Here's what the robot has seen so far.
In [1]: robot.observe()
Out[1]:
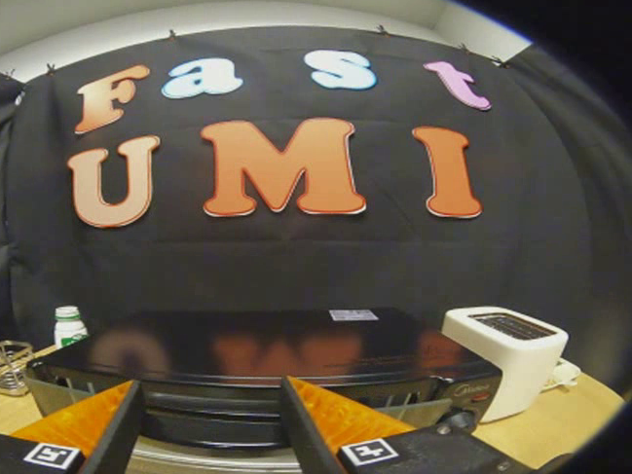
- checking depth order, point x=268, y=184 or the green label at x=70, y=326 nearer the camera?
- Going with the green label at x=70, y=326.
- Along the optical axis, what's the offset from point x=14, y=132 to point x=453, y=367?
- Depth difference is -44.2 centimeters.
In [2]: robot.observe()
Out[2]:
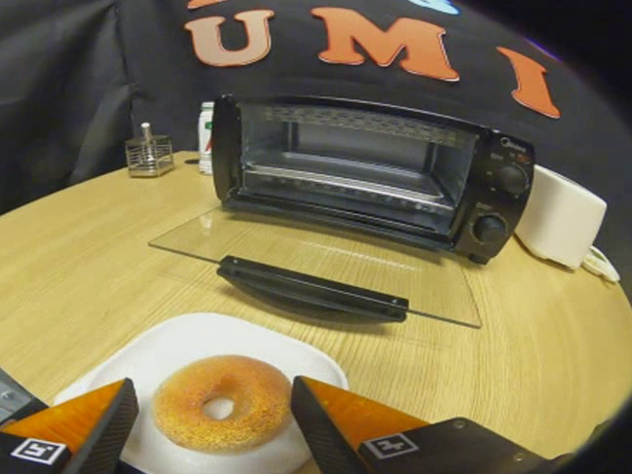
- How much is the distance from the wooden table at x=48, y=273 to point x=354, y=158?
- About 55.2 centimeters.
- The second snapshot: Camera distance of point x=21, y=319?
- About 20.2 centimeters from the camera.
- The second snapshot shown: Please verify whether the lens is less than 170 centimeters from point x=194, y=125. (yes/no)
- Yes
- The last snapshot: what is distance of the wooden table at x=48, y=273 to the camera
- I'd estimate 27.7 centimeters.
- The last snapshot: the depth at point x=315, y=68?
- I'd say 82.1 centimeters.
